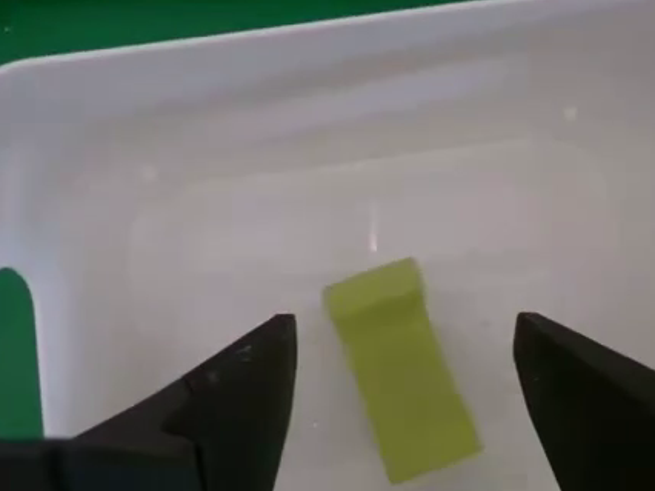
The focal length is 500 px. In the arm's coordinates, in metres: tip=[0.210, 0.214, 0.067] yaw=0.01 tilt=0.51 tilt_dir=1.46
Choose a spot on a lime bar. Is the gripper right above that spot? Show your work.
Lime bar: pixel (398, 379)
Where the gripper would land: (380, 341)
Offset right in the picture ~ 0.006 m
Offset up in the picture ~ -0.012 m
Picture right, in the arm's axes = (cos(yaw), sin(yaw)) = (cos(0.01), sin(0.01)) = (1.000, 0.010)
Picture up, in the arm's axes = (-sin(yaw), cos(yaw)) = (-0.010, 1.000)
Move = offset right * picture right + offset up * picture up = 0.006 * (1.000, 0.010) + (-0.012) * (-0.010, 1.000) = (0.006, -0.012) m
New position = tip + move = (0.210, 0.214) + (0.006, -0.012) = (0.216, 0.202) m
Length of the move = sqrt(0.006**2 + (-0.012)**2) = 0.013 m
Lined up (within 0.02 m)? 0.013 < 0.02, so yes
